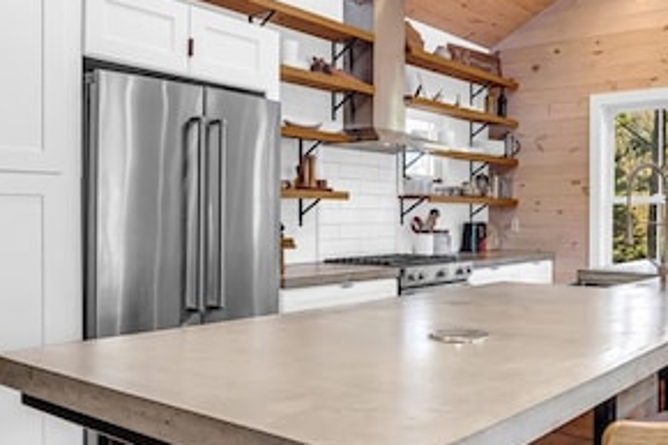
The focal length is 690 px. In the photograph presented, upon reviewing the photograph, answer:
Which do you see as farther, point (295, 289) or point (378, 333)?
point (295, 289)

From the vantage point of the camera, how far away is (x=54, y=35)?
2.59 meters

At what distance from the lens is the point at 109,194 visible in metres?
2.68

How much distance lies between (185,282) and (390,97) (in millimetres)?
2033

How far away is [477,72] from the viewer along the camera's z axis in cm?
530

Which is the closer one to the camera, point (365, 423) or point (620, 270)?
point (365, 423)

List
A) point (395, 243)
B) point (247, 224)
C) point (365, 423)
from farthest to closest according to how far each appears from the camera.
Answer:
point (395, 243), point (247, 224), point (365, 423)

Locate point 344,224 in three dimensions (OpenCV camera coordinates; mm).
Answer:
(89, 18, 4585)

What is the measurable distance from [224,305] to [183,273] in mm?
247

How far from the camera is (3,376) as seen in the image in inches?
52.8

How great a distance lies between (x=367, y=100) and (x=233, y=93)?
1.40 meters

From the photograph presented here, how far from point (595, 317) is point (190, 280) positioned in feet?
5.44

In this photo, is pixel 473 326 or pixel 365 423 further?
pixel 473 326

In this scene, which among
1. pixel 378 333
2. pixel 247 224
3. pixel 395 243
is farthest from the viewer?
pixel 395 243

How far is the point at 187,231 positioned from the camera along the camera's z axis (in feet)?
9.43

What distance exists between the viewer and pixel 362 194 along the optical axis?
4721mm

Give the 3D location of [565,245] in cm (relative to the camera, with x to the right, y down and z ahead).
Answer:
(188, 19, 537)

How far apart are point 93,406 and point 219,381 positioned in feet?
0.66

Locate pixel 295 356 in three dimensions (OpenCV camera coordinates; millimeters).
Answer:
(-68, 263, 1373)

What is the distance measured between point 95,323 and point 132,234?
355 mm

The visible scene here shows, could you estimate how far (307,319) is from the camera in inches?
73.8

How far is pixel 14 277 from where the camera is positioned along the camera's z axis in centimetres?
252

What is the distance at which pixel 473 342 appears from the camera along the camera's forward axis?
1488mm
